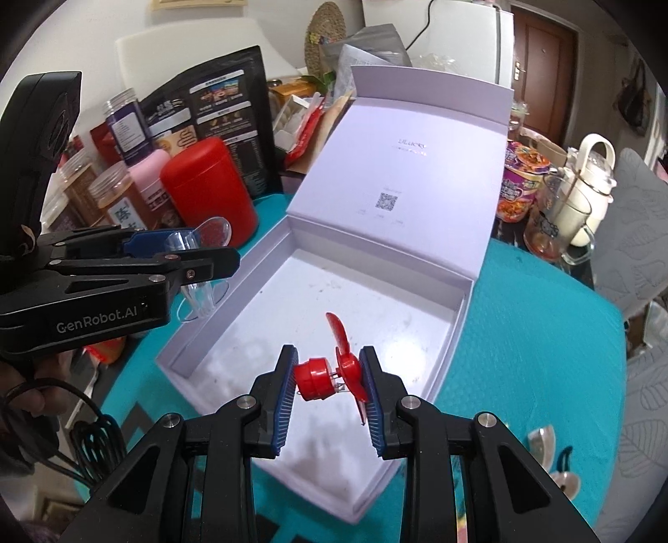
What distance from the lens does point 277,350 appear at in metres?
0.252

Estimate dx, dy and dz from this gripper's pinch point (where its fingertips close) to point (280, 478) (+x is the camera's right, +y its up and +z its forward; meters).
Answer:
(-0.033, -0.094, 0.006)

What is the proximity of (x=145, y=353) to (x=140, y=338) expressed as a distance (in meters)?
0.031

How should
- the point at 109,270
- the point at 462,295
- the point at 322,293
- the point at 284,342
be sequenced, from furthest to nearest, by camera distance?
the point at 322,293
the point at 284,342
the point at 462,295
the point at 109,270

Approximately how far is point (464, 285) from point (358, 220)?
0.405 feet

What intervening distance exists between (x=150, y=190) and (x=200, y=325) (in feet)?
0.707

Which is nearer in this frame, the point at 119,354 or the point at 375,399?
the point at 375,399

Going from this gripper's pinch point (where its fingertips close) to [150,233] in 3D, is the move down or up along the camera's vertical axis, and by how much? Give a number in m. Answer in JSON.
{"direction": "up", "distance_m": 0.071}

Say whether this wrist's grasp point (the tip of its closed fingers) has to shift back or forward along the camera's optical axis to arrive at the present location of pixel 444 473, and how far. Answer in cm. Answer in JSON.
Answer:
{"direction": "back", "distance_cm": 8.3}

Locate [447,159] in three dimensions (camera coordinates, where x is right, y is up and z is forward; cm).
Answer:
(13.2, 14.0, 23.9)

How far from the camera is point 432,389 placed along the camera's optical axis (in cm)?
17.7

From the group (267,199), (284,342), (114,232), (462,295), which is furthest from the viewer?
(267,199)

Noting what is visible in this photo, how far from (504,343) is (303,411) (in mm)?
212

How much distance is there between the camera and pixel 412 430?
0.068 metres

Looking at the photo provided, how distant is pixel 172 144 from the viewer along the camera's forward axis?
0.304 metres

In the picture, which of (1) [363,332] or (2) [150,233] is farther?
(1) [363,332]

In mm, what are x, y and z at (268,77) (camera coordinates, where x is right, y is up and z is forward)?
(-117, 407, 372)

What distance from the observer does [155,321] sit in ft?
0.263

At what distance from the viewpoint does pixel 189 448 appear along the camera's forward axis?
0.198 feet

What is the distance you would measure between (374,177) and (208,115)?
263 mm

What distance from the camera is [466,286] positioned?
216 millimetres

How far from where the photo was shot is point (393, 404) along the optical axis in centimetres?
7.7

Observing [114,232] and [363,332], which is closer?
[114,232]

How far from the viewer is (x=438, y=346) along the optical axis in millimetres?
231

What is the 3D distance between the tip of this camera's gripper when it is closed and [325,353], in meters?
0.119

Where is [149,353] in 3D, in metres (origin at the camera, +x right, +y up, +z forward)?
(-0.234, -0.089, 0.268)

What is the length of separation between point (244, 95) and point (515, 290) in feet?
1.435
